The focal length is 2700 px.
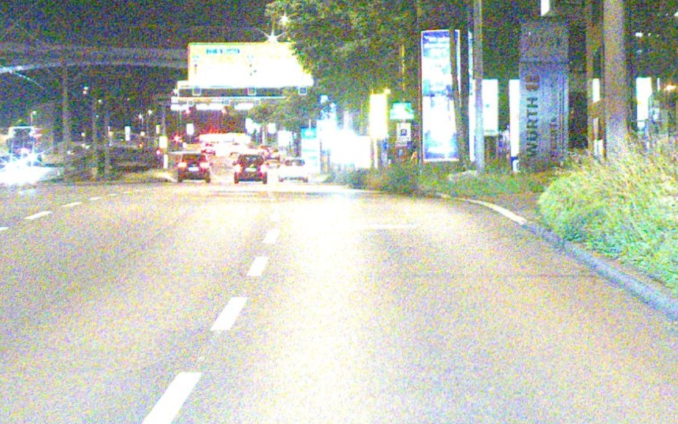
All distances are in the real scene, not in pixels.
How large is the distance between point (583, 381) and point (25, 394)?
3.10 meters

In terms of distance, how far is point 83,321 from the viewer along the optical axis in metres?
19.0

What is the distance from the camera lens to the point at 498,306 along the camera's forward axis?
20902 mm

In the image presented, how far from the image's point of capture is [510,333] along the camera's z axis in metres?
18.3

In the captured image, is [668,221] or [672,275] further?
[668,221]

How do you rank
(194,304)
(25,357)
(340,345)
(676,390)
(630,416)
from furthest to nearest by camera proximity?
(194,304)
(340,345)
(25,357)
(676,390)
(630,416)

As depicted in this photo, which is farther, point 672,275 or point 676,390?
point 672,275

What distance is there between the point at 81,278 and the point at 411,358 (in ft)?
26.5

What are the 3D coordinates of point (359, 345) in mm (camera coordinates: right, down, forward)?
(128, 849, 17360)

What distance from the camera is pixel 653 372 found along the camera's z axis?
1560 centimetres

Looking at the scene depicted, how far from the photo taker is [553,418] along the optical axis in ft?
43.6

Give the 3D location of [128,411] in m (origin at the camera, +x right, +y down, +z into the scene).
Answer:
(-1.05, 0.99, 13.56)

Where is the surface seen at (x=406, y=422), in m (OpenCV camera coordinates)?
(0.33, 1.02, 13.20)

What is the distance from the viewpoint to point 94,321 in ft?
61.3

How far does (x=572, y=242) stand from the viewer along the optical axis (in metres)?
30.3

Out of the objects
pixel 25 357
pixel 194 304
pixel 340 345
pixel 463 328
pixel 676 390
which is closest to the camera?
pixel 676 390

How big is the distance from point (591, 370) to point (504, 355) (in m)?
1.09

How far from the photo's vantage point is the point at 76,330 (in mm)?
18441

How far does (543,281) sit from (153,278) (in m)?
3.46

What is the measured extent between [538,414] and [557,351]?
3578mm

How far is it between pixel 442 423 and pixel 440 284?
10.3m

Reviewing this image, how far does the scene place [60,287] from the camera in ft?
74.6

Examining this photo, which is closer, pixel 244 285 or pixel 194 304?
pixel 194 304
